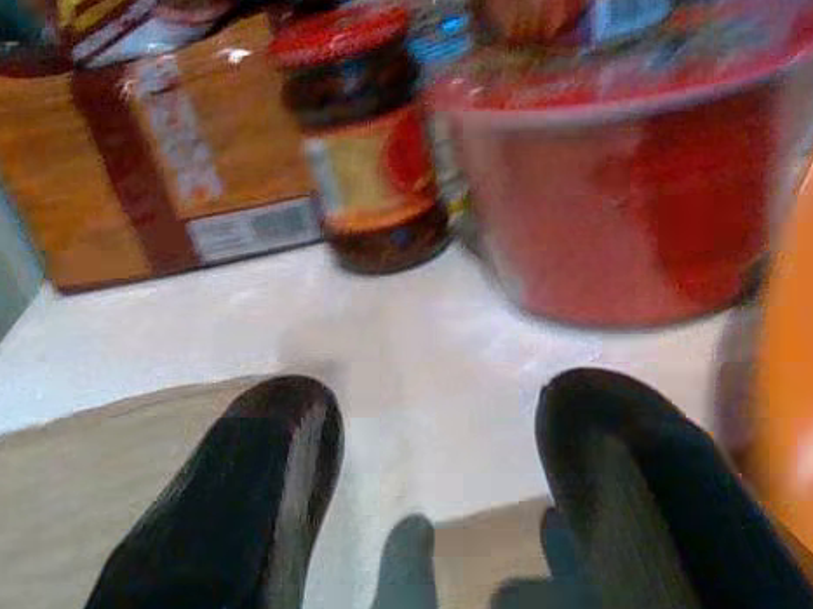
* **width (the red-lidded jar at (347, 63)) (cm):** 5
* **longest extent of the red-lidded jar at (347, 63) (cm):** 12
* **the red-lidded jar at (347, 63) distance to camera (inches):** 12
